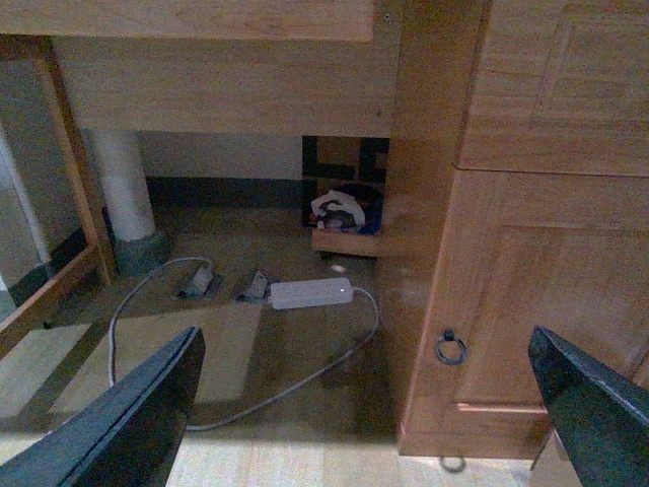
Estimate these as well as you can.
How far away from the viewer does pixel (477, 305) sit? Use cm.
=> Approx. 52.5 centimetres
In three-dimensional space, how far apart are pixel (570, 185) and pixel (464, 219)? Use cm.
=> Approx. 11.6 centimetres
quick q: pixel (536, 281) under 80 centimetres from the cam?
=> Yep
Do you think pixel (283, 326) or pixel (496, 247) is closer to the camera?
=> Pixel (496, 247)
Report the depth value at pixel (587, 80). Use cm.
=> Approx. 38.2 centimetres
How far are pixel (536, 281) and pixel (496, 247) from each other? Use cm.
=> Approx. 7.8 centimetres
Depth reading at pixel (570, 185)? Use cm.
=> Approx. 43.9 centimetres
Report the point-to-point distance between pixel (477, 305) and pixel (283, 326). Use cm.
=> Approx. 55.9 centimetres
